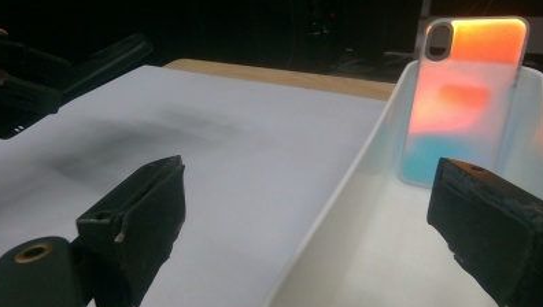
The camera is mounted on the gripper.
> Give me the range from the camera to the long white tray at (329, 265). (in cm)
17.2 cm
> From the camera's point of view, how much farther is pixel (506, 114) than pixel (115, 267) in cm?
17.9 cm
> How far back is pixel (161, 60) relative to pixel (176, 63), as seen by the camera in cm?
76.0 cm
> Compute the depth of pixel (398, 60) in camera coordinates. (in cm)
194.9 cm
